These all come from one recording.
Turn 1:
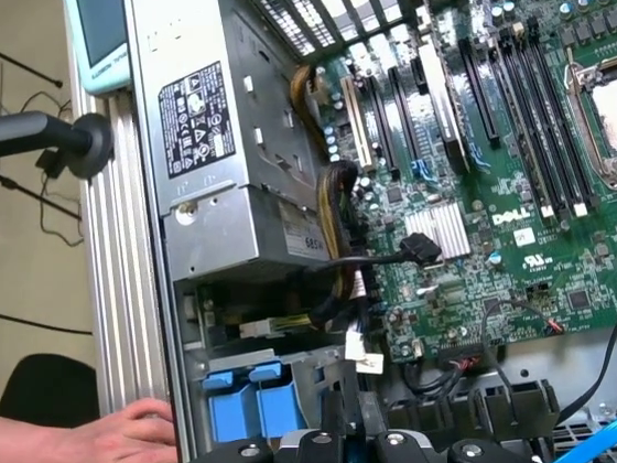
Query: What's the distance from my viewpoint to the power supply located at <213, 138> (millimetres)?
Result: about 268 mm
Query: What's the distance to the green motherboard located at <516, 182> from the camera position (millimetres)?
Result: about 334 mm
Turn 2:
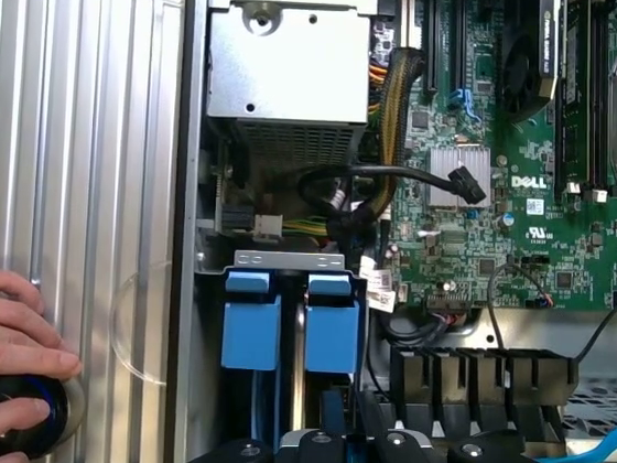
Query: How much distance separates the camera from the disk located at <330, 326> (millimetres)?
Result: about 174 mm
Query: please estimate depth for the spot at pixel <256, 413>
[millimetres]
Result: about 194 mm
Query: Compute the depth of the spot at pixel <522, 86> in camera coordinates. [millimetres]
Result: about 273 mm
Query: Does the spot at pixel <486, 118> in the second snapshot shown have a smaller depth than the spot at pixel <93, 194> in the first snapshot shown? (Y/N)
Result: Y
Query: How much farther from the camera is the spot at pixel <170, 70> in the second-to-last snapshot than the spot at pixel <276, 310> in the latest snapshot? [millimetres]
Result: 116 mm
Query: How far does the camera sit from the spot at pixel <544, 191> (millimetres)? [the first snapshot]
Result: about 305 mm
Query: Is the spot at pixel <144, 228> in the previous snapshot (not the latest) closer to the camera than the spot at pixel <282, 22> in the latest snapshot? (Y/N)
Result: N
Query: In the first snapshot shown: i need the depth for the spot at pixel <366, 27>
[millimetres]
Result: about 392 mm
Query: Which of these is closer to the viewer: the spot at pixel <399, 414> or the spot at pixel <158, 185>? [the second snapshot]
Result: the spot at pixel <399, 414>
